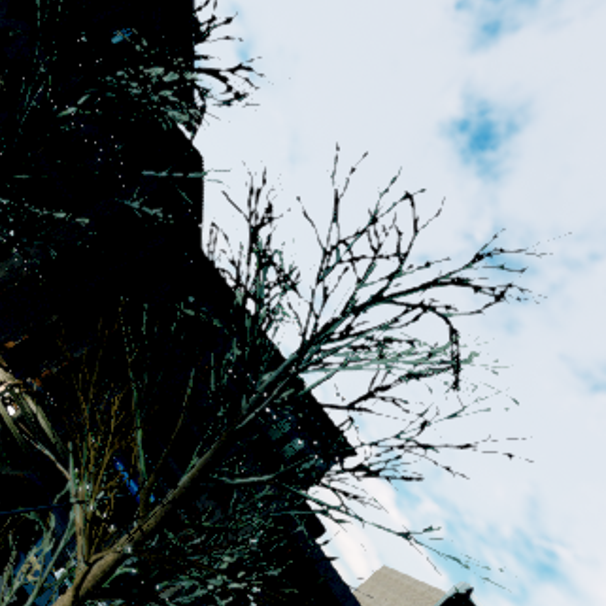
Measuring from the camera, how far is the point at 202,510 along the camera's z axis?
26.5m

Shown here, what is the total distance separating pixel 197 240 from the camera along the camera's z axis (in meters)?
16.6

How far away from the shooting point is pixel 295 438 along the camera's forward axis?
92.1 feet

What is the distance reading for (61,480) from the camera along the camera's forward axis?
84.4ft

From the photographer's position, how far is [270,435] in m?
27.9

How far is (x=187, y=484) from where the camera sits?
6.87 meters

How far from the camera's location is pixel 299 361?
681 cm

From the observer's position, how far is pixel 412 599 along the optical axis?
117ft
